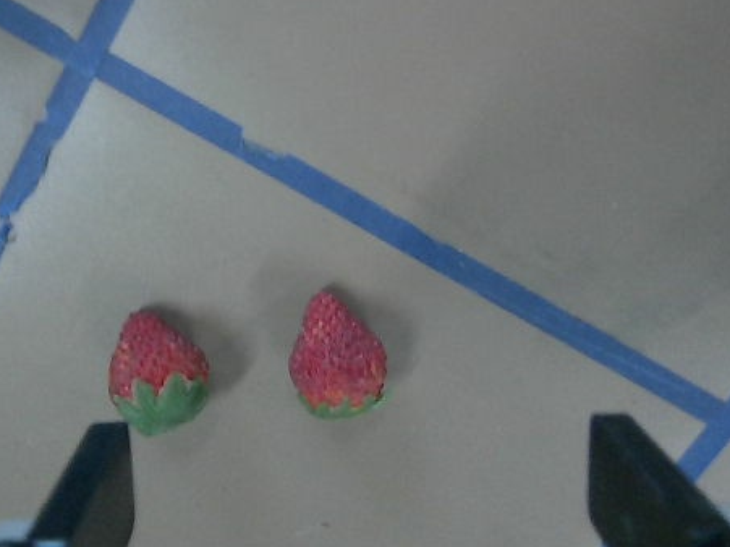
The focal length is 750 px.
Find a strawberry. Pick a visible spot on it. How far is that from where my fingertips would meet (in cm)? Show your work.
Where the fingertips would meet: pixel (355, 437), depth ≈ 16.0 cm
Strawberry: pixel (157, 369), depth ≈ 23.1 cm
Forward = object depth - fingertip depth = 23.1 - 16.0 = 7.1 cm
Right of the fingertips ≈ -5.5 cm
Down from the fingertips ≈ 0.5 cm
Total distance = √(forward² + right² + down²) = √(7.1² + (-5.5)² + 0.5²) = 9.0 cm
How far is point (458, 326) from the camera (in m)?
0.25
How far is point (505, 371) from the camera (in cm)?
25.2
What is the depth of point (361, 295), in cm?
24.9
